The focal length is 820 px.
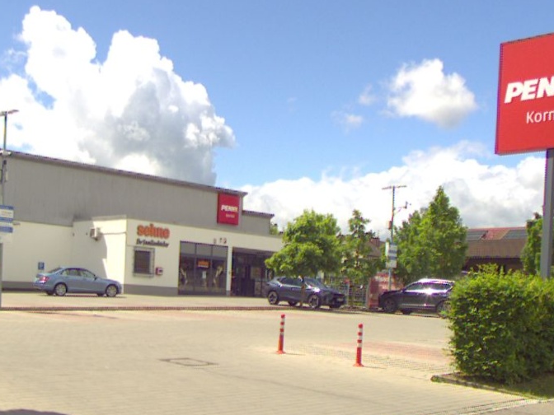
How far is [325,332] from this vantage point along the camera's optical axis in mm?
21425

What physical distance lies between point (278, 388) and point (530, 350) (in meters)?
5.05

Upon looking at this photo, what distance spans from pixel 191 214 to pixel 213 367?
4367 centimetres

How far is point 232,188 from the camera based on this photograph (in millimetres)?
58760

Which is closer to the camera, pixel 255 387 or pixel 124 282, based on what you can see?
pixel 255 387

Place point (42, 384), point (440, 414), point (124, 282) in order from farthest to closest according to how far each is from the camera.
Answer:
point (124, 282) > point (440, 414) > point (42, 384)

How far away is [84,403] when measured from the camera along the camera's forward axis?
8.87m

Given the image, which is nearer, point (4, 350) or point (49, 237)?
point (4, 350)

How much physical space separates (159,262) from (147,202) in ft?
24.2

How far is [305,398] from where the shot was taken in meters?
10.7

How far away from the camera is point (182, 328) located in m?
20.8

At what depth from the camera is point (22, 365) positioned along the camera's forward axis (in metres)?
11.0

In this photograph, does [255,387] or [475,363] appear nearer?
[255,387]

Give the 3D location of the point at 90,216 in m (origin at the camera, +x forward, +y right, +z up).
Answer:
(47.45, -11.02, -0.49)

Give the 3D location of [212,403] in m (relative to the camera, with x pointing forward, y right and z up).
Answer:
(9.68, -0.78, -2.26)

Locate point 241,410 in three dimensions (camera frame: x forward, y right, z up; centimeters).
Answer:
(942, -41, -227)

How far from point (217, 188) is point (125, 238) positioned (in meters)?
13.9

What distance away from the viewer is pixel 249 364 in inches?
529

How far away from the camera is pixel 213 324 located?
2271 cm

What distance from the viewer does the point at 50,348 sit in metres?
13.2

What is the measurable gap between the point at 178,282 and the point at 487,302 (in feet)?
116

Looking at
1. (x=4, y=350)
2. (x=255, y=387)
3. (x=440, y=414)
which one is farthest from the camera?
(x=4, y=350)

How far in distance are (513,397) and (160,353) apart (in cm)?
563
